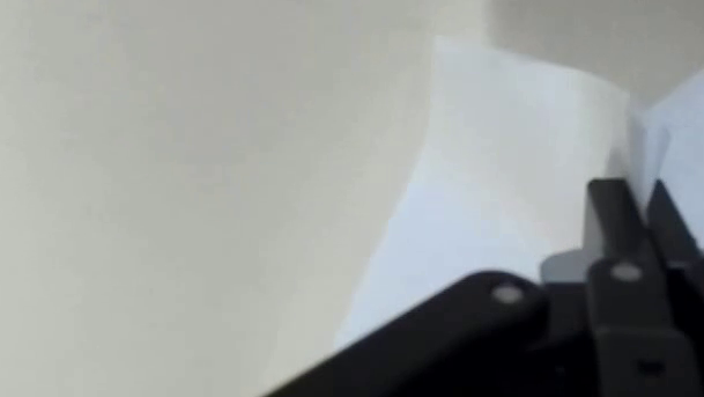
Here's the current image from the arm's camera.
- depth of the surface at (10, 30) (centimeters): 22.3
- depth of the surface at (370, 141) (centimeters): 23.6
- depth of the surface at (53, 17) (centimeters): 22.0
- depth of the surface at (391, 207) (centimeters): 24.9
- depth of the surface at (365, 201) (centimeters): 24.9
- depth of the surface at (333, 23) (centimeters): 21.6
